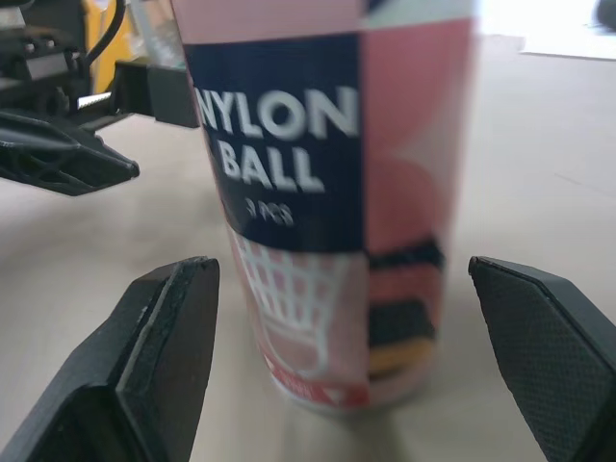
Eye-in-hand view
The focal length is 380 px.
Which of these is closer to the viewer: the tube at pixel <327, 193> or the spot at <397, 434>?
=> tube at pixel <327, 193>
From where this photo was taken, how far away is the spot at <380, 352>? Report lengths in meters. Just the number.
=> 0.097
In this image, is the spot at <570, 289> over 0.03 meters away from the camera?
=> yes
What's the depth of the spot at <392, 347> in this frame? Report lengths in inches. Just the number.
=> 3.9
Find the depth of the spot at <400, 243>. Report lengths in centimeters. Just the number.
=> 7.7
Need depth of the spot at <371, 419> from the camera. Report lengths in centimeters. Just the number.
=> 10.8
